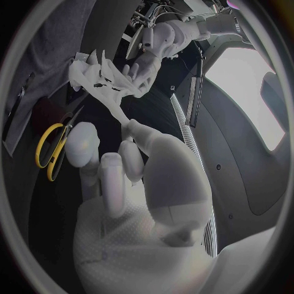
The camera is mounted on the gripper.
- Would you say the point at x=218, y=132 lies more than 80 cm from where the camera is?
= Yes.
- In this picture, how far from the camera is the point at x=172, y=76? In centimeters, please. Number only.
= 223.6
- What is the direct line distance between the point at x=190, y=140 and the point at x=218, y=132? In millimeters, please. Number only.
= 667
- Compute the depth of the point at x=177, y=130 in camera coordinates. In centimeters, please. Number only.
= 192.1
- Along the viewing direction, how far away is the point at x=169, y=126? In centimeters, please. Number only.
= 177.9
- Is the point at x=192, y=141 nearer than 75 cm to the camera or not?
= No.
